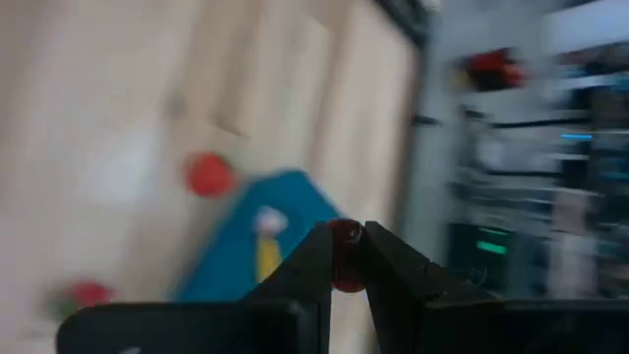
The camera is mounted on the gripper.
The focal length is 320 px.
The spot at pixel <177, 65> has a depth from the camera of 290 millimeters.
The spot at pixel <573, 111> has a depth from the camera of 3325 millimeters.
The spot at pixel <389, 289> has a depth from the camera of 75 millimeters.
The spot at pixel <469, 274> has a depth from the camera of 2625 millimeters.
